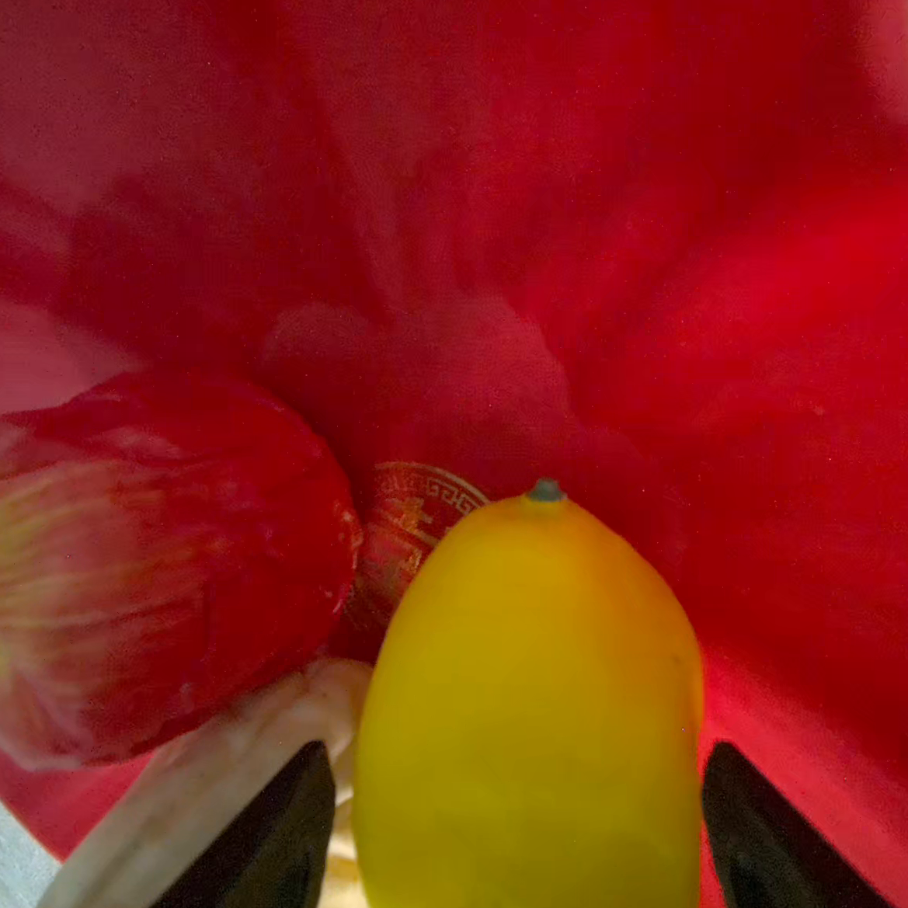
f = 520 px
Query: With pixel x growing to the right, is the red apple located at (137, 559)'s x-coordinate larger or smaller than the gripper's in the camera image?
Result: Smaller.
Query: Would a left-to-right scan of this photo reach the beige pear located at (202, 761) before the yellow lemon located at (532, 697)?
Result: Yes.
Query: Which is horizontally closer to the right edge of the image, the beige pear located at (202, 761) or the yellow lemon located at (532, 697)?
Result: The yellow lemon.
Query: If detections are sorted by top-left-origin y in ascending order, which comes first, the beige pear located at (202, 761) or the red apple located at (137, 559)?
Result: The red apple.
Query: If this photo were flipped upside down, would the red apple located at (137, 559) appear below the yellow lemon located at (532, 697)?
Result: Yes.
